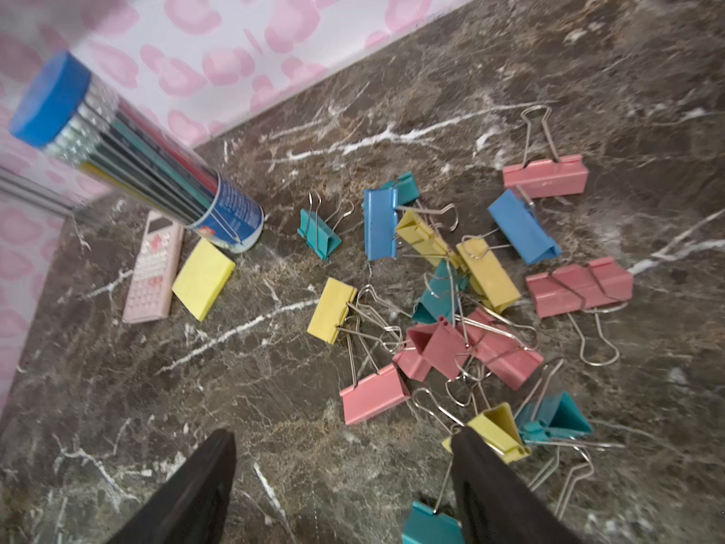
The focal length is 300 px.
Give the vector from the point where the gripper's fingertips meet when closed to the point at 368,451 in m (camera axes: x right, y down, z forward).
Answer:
(0.011, 0.080, 0.144)

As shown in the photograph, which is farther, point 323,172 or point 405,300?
point 323,172

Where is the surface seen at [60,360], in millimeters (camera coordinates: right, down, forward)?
(-491, 134, 452)

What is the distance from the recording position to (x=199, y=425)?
1.006ft

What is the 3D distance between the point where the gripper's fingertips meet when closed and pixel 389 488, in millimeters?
165

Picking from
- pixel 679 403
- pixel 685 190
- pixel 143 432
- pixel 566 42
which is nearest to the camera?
pixel 679 403

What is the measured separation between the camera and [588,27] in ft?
0.901

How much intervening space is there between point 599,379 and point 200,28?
1.711ft

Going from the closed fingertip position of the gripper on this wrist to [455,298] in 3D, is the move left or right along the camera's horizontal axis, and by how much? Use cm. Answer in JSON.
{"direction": "right", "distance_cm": 7.3}

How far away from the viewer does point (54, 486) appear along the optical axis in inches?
14.44

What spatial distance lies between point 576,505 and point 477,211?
19.2cm

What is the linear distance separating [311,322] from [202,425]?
16.6 cm

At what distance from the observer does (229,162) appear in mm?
426

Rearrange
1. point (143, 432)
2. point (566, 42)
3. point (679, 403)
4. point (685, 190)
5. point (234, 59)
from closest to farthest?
1. point (679, 403)
2. point (685, 190)
3. point (566, 42)
4. point (143, 432)
5. point (234, 59)

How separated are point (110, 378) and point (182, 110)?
389 millimetres

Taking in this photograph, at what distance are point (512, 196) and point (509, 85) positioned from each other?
122 mm

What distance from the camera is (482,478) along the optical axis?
0.077 metres

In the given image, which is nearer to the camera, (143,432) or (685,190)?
(685,190)

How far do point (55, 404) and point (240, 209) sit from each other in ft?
1.400

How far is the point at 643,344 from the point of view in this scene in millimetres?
199

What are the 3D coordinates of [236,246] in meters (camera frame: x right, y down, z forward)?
(-0.149, -0.027, 0.345)

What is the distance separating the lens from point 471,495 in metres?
0.084

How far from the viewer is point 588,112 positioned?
9.97 inches

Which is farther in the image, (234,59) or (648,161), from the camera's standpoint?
(234,59)

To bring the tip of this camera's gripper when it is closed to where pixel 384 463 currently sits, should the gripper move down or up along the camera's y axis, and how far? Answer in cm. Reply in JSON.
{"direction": "down", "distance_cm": 8.4}

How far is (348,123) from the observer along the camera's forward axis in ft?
1.158

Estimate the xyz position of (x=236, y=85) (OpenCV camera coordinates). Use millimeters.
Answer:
(-189, -258, 438)
